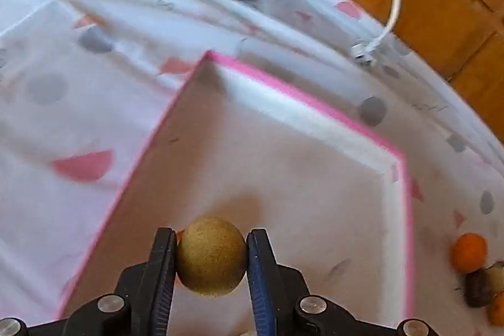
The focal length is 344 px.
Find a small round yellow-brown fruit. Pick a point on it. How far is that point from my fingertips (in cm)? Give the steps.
Where the fingertips would meet: pixel (208, 237), depth ≈ 13.1 cm
Small round yellow-brown fruit: pixel (210, 256), depth ≈ 10.3 cm
Forward = object depth − fingertip depth = 10.3 − 13.1 = -2.8 cm
Right of the fingertips ≈ 0.1 cm
Down from the fingertips ≈ -0.1 cm
Total distance = √(forward² + right² + down²) = √((-2.8)² + 0.1² + (-0.1)²) = 2.8 cm
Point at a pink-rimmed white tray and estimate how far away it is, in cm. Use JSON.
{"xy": [327, 114], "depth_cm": 25.8}
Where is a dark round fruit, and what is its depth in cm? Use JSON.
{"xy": [477, 287], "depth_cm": 23.3}
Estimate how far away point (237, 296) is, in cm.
17.8
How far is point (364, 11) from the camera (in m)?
0.42
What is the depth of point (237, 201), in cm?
21.4
